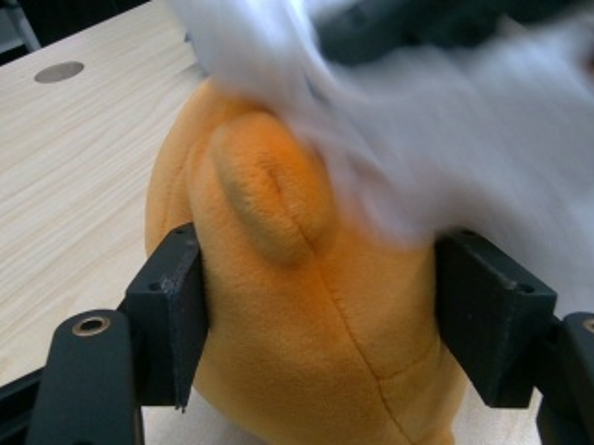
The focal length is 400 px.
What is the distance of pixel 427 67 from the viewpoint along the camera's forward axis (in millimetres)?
86

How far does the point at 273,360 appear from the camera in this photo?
0.269 ft

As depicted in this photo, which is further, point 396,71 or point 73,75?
point 73,75

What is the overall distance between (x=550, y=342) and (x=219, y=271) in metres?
0.06

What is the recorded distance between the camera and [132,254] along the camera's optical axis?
0.22 metres

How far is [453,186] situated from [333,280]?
0.131 ft

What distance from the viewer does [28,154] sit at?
0.30 metres

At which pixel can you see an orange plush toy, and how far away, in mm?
(299, 306), 80 mm

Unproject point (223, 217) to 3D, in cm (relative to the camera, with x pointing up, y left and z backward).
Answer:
(0.1, 1.5, -8.0)

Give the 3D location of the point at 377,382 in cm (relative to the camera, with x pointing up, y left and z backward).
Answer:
(-3.3, -1.7, -8.4)

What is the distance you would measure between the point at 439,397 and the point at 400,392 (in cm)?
1.4

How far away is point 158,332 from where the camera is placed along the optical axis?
70mm

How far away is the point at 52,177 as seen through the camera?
0.28 meters

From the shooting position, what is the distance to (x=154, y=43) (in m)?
0.44

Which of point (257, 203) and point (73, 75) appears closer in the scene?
point (257, 203)

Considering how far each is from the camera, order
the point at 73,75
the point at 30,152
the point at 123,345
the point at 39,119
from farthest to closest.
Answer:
the point at 73,75
the point at 39,119
the point at 30,152
the point at 123,345

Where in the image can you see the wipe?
(487, 139)

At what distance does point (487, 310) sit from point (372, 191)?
0.03 m

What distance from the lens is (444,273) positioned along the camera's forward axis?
0.297 ft
